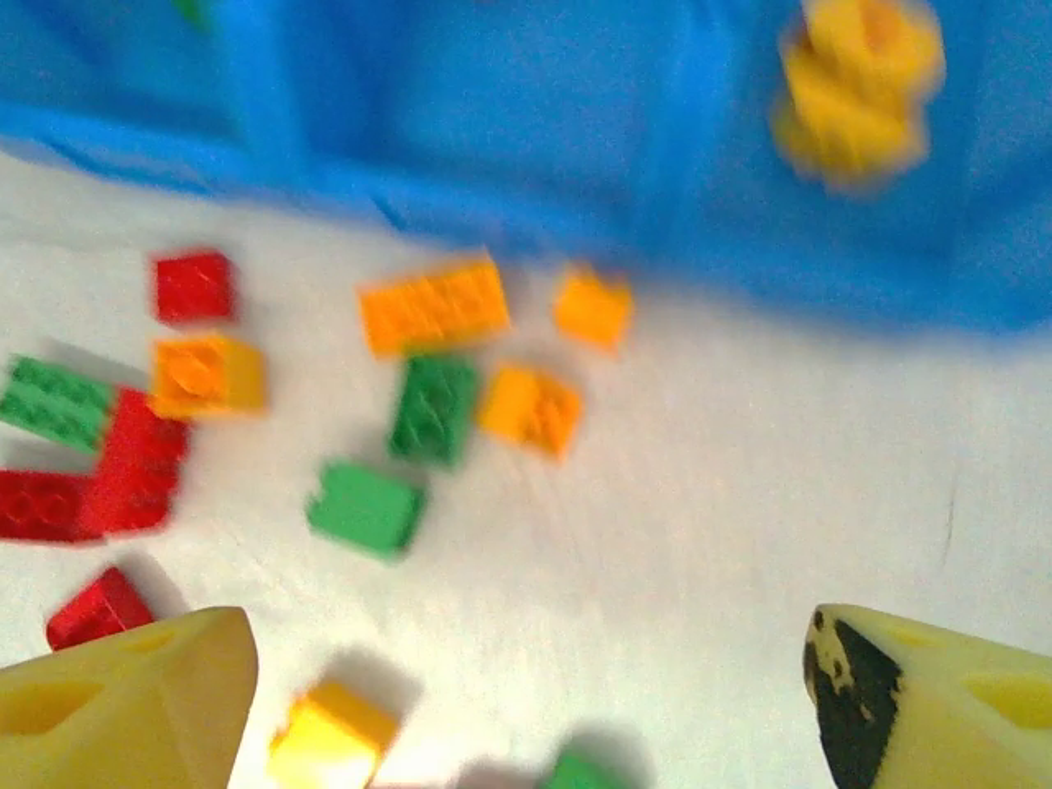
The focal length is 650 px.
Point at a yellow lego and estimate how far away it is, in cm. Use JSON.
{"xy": [337, 738], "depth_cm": 25.7}
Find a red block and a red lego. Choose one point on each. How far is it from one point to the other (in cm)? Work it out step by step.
Red block: pixel (107, 607), depth ≈ 27.9 cm
Red lego: pixel (133, 484), depth ≈ 27.9 cm
Difference in the image plane ≈ 5.5 cm
Depth difference = 27.9 - 27.9 = 0.0 cm
Total distance = √(difference in the image plane² + depth difference²) = √(5.5² + 0.0²) = 5.5 cm
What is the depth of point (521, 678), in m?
0.285
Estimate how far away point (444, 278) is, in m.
0.294
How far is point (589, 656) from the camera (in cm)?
28.4
